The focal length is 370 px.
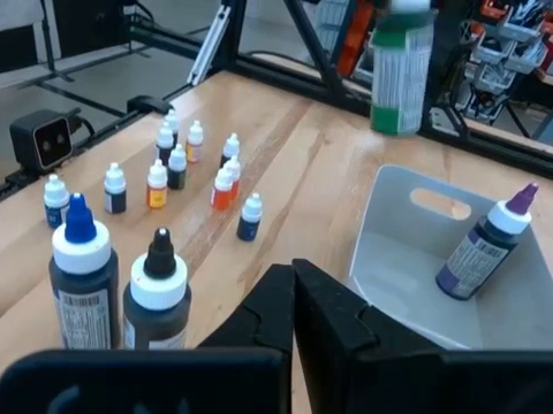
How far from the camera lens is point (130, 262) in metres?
0.30

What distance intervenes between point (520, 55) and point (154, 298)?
224.8 centimetres

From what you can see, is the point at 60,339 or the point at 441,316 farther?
the point at 441,316

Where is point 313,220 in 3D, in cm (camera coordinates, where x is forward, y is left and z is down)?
(40.1, -3.9, 1.4)

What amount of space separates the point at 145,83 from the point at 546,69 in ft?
7.68

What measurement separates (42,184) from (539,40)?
2263 millimetres

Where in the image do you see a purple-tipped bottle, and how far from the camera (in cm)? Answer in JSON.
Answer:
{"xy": [482, 248], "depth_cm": 31.7}

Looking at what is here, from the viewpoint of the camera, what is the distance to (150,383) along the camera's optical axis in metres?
0.04

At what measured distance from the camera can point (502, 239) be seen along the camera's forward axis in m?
0.31

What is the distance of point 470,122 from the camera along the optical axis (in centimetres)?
76.7

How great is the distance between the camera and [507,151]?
651mm

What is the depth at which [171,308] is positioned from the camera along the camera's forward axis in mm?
180

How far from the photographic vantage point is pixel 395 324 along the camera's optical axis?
6.8 cm

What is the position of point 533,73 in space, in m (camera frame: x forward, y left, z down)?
(1.931, -1.281, -0.670)

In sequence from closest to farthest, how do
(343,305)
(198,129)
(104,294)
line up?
(343,305) → (104,294) → (198,129)

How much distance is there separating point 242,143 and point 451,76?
1.218ft

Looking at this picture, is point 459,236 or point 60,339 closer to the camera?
point 60,339

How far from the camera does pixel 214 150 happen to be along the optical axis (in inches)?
18.46
